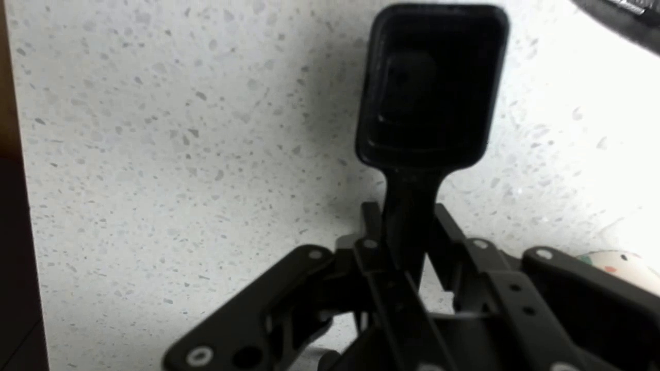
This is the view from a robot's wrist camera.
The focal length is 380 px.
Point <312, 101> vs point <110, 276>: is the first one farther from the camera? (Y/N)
N
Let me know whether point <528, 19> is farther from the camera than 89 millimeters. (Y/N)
Y
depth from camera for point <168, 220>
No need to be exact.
about 183 millimeters
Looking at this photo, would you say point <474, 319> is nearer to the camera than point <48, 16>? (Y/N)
Y
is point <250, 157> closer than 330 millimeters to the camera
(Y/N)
Y
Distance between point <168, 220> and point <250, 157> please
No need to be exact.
about 58 millimeters
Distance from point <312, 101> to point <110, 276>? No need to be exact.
about 156 millimeters
